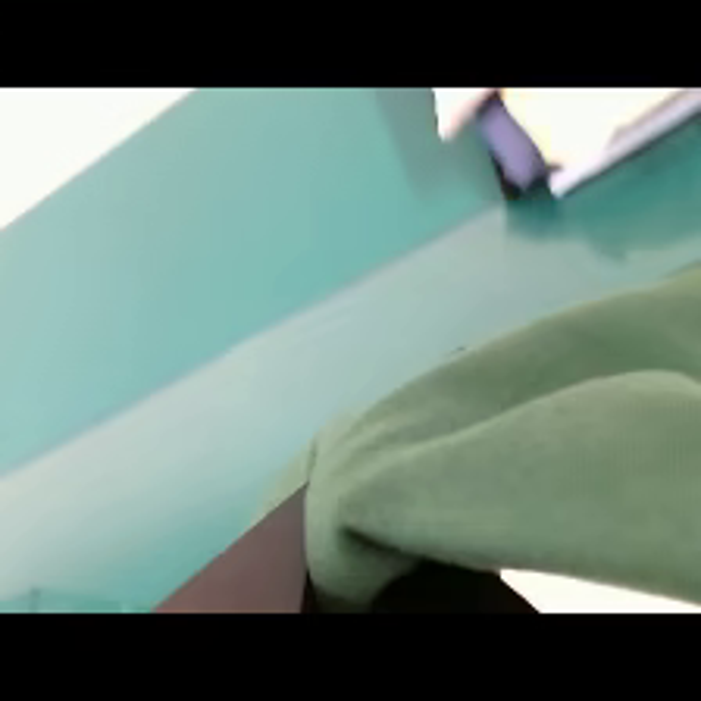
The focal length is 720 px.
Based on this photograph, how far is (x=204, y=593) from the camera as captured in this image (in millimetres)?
110

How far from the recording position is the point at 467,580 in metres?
0.116

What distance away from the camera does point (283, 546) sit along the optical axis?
0.128 metres

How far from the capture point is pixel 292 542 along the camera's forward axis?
130 mm

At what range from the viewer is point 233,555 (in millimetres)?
122

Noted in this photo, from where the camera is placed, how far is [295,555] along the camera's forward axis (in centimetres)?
12.6

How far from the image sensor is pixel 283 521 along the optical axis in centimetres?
14.0
